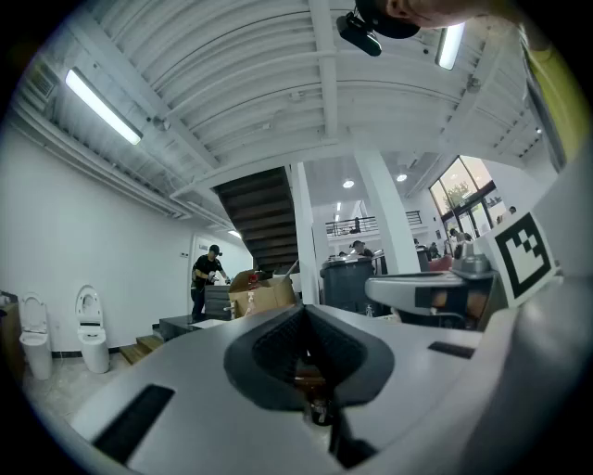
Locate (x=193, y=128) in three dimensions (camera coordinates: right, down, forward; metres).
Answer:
(-1.301, -1.343, 1.231)

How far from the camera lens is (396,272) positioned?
1060mm

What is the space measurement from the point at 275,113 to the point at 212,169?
1.160 metres

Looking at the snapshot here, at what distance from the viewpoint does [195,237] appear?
3.075 metres

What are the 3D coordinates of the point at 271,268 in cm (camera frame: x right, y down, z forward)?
(-68.3, 84.0, 357.0)

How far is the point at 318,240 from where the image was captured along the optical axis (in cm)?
264.3

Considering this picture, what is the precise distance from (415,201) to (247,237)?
9445 millimetres

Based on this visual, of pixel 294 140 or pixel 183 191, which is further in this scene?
pixel 183 191

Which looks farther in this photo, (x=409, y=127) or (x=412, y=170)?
(x=412, y=170)

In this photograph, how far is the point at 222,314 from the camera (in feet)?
4.756

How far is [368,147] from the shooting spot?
1427mm

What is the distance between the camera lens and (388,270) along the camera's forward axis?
1.214m

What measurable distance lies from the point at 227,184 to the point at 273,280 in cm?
185.1

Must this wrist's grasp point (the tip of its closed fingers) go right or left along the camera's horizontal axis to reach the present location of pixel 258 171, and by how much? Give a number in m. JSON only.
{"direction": "left", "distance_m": 0.576}

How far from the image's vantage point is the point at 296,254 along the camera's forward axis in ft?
11.010

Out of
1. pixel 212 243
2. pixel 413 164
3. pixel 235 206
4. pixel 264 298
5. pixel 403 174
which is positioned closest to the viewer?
pixel 264 298

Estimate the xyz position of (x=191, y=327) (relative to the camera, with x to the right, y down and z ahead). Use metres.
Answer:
(-0.787, 0.668, 0.775)

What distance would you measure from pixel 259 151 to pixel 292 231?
1569mm

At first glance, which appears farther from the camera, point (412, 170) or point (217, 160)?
point (412, 170)

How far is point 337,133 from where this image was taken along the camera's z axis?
156.6cm

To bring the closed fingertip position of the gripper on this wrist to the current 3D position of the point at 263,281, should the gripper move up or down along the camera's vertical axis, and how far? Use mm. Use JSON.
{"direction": "down", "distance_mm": 522}

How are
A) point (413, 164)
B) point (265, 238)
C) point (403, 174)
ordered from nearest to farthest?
point (265, 238), point (413, 164), point (403, 174)

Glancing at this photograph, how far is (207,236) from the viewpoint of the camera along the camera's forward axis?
3535mm

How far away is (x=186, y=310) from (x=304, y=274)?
3.033 m

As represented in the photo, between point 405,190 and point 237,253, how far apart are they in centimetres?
929.5

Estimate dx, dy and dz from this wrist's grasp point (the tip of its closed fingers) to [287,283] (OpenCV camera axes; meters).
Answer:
(-0.120, 0.454, 1.355)

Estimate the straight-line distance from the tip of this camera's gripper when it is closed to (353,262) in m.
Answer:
1.396
